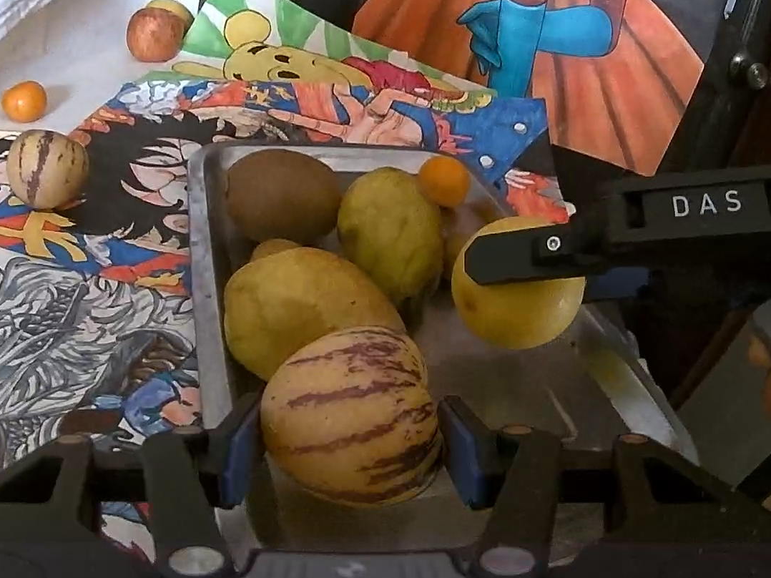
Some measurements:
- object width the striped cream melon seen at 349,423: 4 cm.
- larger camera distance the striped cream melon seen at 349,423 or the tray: The tray.
